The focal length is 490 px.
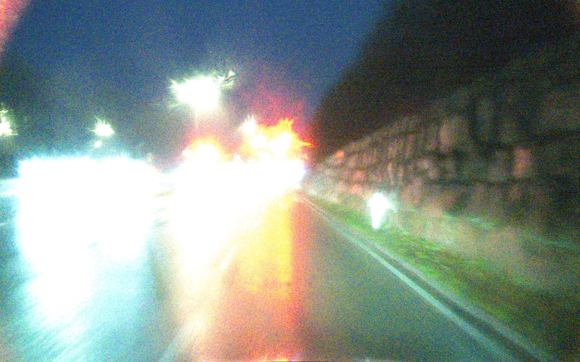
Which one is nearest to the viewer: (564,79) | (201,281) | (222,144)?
(564,79)

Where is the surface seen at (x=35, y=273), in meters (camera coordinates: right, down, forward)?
(-4.10, 1.43, 7.71)

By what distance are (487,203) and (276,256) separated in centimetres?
405

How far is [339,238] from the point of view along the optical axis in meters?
13.9

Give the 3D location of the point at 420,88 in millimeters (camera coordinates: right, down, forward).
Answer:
(7508, -5078, 29076)

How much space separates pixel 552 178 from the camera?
638 centimetres

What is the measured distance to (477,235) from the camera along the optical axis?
826cm

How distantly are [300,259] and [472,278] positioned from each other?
351cm

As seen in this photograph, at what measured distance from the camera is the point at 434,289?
7081 millimetres

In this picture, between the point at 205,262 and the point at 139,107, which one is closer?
the point at 205,262

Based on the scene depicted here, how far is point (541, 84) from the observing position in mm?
6982

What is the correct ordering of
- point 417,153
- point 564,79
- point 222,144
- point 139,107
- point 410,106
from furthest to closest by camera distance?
point 222,144, point 139,107, point 410,106, point 417,153, point 564,79

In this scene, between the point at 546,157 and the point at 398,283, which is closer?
the point at 546,157

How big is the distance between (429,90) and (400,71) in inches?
148

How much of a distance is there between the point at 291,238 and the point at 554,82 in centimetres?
775

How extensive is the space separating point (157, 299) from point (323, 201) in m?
22.7

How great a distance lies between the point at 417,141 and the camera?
1268 cm

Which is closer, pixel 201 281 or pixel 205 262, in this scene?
pixel 201 281

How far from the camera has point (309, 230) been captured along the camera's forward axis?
570 inches

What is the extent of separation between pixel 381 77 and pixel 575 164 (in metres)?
30.5

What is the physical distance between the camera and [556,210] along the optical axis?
6.10 m

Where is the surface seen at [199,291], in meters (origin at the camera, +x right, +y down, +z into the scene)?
(-1.33, 1.52, 6.82)

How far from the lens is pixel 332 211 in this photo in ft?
71.3
